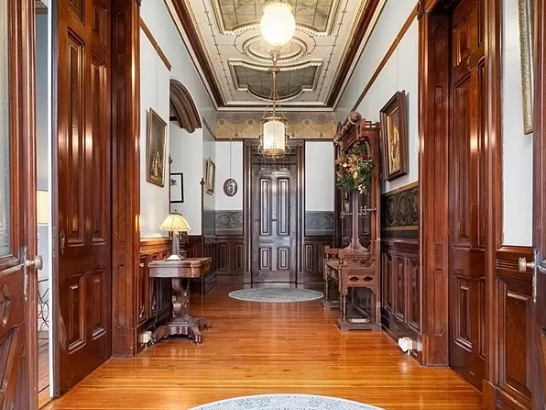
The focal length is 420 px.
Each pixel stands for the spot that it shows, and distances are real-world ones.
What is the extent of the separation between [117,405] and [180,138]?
529 centimetres

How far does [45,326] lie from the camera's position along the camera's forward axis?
4.23 metres

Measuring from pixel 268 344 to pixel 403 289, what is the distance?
4.64 ft

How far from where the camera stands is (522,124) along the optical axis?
2145 millimetres

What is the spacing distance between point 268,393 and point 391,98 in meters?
3.28

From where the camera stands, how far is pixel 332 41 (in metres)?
6.08

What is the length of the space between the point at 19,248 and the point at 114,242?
211 centimetres

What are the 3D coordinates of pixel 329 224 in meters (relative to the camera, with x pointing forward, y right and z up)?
(8.78, 1.20, -0.43)

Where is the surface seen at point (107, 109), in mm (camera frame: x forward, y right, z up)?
(3639, -1391, 790)

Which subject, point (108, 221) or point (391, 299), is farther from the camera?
point (391, 299)

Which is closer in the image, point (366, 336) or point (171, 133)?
point (366, 336)

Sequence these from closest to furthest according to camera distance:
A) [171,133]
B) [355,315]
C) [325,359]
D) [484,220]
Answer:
[484,220] < [325,359] < [355,315] < [171,133]

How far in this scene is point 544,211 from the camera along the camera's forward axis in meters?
1.37

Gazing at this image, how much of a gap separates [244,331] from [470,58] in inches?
129

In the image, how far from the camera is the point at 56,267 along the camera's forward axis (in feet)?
8.95

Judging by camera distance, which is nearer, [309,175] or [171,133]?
[171,133]

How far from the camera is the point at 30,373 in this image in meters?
1.60

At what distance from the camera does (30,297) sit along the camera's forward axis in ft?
5.33

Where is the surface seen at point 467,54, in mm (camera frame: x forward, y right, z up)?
(3149, 1443, 1096)

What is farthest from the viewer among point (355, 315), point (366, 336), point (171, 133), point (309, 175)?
point (309, 175)

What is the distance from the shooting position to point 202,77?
7173 millimetres

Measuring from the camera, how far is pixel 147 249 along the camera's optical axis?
3988 millimetres

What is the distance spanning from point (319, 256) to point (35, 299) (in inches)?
293
